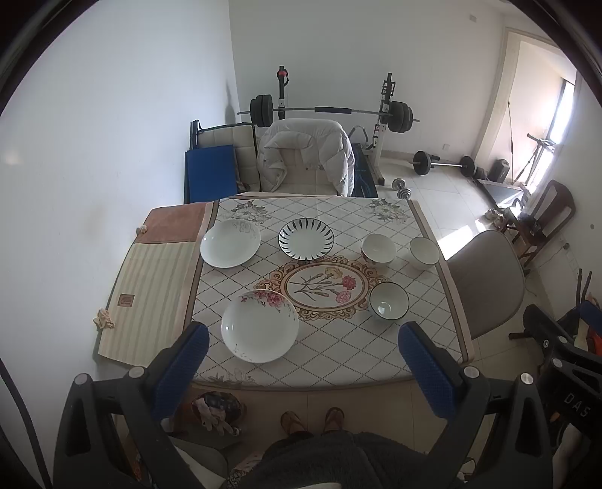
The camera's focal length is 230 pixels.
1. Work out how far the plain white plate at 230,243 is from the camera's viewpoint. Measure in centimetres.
Approx. 78.0 centimetres
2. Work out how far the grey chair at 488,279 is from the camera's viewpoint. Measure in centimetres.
Approx. 67.5 centimetres
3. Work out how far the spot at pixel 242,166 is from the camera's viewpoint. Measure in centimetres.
Approx. 139.1 centimetres
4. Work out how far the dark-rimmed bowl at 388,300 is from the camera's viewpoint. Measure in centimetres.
Approx. 63.2 centimetres
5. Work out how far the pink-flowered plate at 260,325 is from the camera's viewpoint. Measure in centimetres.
Approx. 60.3 centimetres
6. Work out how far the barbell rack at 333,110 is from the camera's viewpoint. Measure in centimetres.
Approx. 179.9 centimetres
